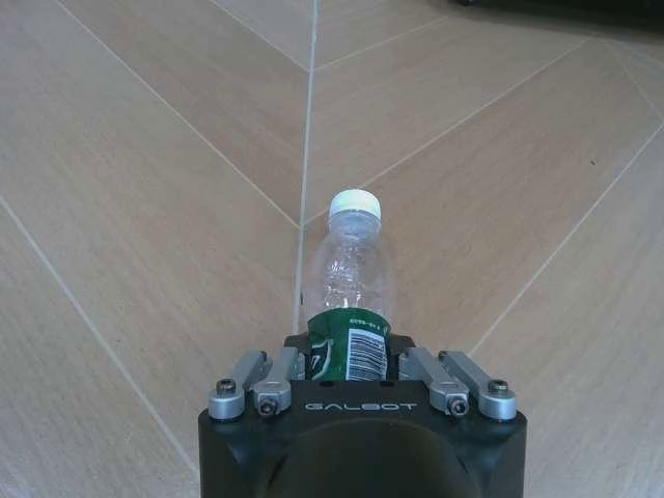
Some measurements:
Q: Out of the spot at pixel (131,246) and the spot at pixel (348,361), which is closer in? Answer in a sentence.
A: Between the spot at pixel (348,361) and the spot at pixel (131,246), the nearer to the camera turns out to be the spot at pixel (348,361).
Q: Which one is farther, camera-wise: the pale herringbone floor at pixel (136,208) or the spot at pixel (518,47)? Answer in a sentence.
A: From the camera's viewpoint, the farther of the pale herringbone floor at pixel (136,208) and the spot at pixel (518,47) is the spot at pixel (518,47).
Q: Which is nearest the camera out of the spot at pixel (514,284) and the spot at pixel (517,72)? Answer in a sentence.
A: Measured from the camera, the closer of the spot at pixel (514,284) and the spot at pixel (517,72) is the spot at pixel (514,284).
Q: What depth does the camera see the spot at pixel (585,476) at? Answer in a sentence.
A: From where the picture was taken, the spot at pixel (585,476) is about 21.8 centimetres away.
Q: What is the depth value of the spot at pixel (77,339)? Answer in a sentence.
A: Along the camera's viewing axis, the spot at pixel (77,339) is 22.2 centimetres out.
